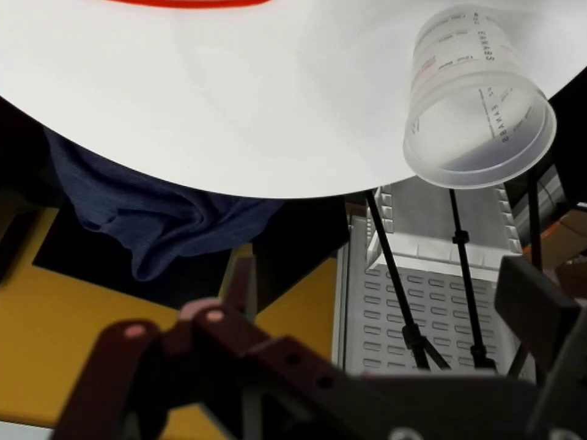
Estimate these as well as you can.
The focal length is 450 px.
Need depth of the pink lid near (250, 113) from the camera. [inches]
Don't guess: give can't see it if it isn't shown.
can't see it
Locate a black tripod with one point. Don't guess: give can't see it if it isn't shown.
(412, 336)
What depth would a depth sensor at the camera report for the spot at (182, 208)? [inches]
28.4 in
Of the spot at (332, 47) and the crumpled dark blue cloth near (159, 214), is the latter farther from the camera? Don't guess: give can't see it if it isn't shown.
Yes
